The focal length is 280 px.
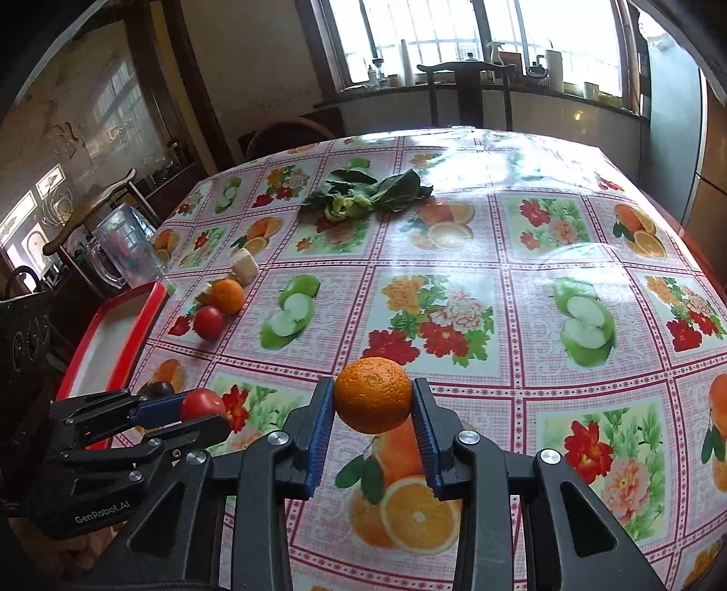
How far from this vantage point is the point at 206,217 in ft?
1.42

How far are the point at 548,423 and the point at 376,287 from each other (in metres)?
0.17

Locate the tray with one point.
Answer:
(109, 337)

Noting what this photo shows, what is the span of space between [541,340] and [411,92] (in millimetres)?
1456

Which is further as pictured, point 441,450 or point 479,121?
point 479,121

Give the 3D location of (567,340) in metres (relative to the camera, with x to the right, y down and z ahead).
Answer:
(0.141, 0.020, 0.164)

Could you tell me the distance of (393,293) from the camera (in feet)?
0.77

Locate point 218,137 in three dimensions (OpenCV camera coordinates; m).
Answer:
(-0.984, -1.126, 1.344)

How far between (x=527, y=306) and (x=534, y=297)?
0.039 ft

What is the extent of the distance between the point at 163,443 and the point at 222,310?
16.5 centimetres

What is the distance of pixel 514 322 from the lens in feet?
0.62

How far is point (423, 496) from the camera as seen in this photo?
12.8cm

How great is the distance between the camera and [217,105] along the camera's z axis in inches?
49.18

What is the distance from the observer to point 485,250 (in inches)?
9.66

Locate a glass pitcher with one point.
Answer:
(121, 248)

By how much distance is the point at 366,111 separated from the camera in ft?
4.09

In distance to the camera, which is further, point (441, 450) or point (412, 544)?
point (412, 544)

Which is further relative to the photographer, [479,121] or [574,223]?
[479,121]

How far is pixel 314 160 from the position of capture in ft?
1.36
